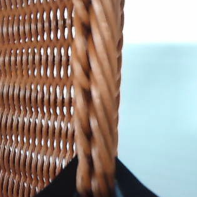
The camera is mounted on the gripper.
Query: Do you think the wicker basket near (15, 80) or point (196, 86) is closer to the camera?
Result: In the depth comparison of the wicker basket near (15, 80) and point (196, 86), the closer one is the wicker basket near (15, 80).
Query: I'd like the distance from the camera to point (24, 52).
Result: The camera sees point (24, 52) at a depth of 20.8 cm.
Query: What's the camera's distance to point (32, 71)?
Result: Along the camera's viewing axis, point (32, 71) is 20.3 cm out.
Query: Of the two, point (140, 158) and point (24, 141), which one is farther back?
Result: Depth comparison of point (140, 158) and point (24, 141): the farther is point (140, 158).
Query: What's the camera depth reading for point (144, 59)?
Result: Along the camera's viewing axis, point (144, 59) is 42.5 cm out.
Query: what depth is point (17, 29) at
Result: In camera coordinates, point (17, 29) has a depth of 21.3 cm.
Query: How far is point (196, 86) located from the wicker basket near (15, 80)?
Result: The distance separating point (196, 86) and the wicker basket near (15, 80) is roughly 25.3 cm.
